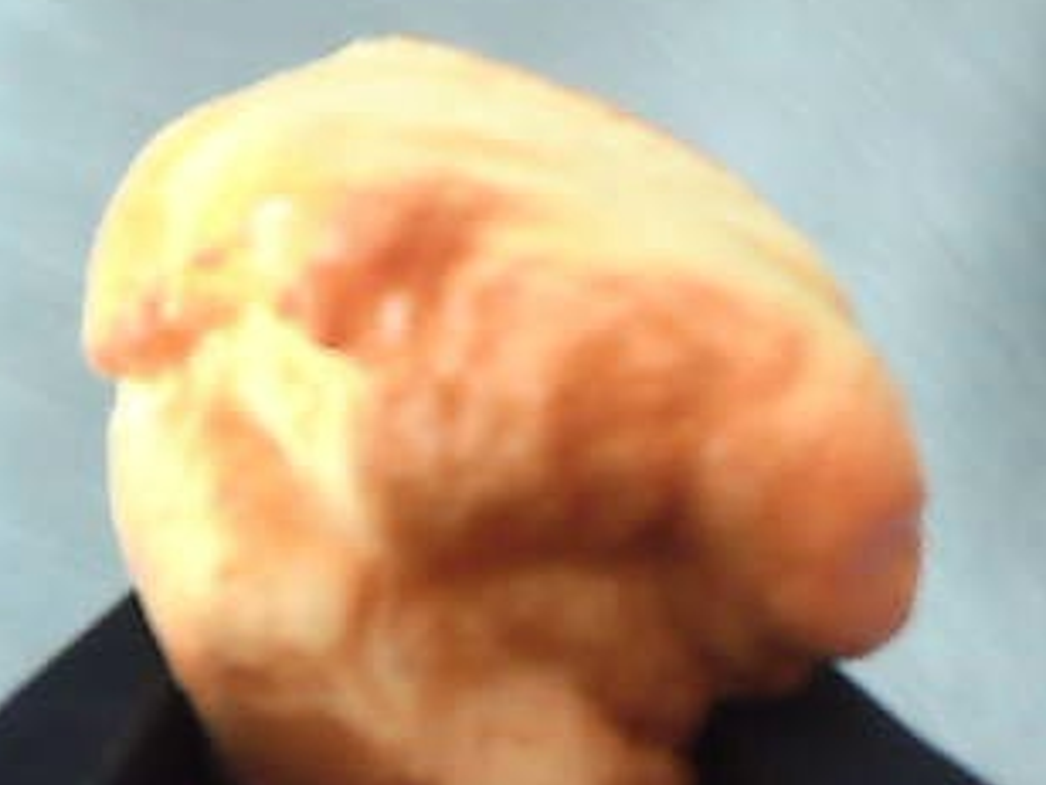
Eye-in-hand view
To pick up the bread at (511, 446), how wide is it across, in m? Answer: about 0.048 m
How far away does the bread at (511, 446) sit from the point where this was shot, in m? Answer: about 0.078 m
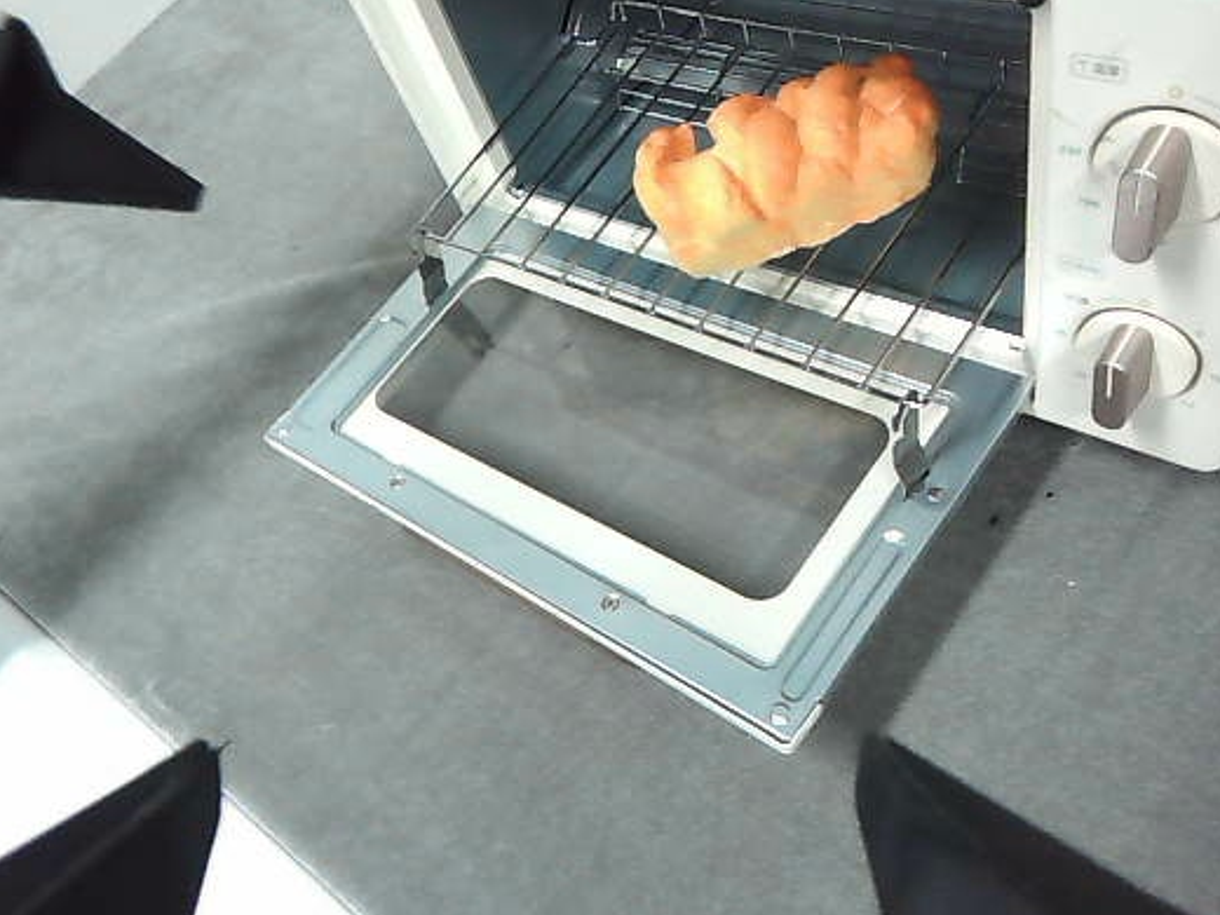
How far away does the oven at (709, 468) sit from the point where this was shot, in m? Answer: about 0.460 m
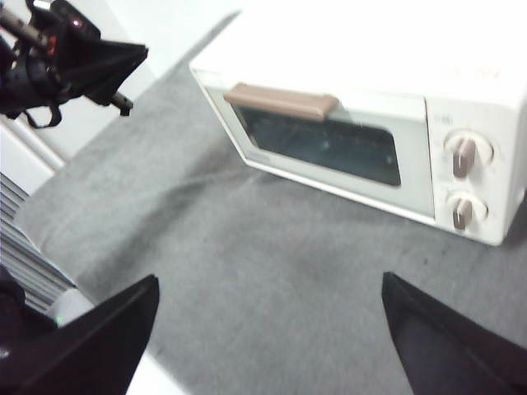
How far away does the handle at (297, 104) sit from the point where this was shot, in m? Answer: about 0.355 m
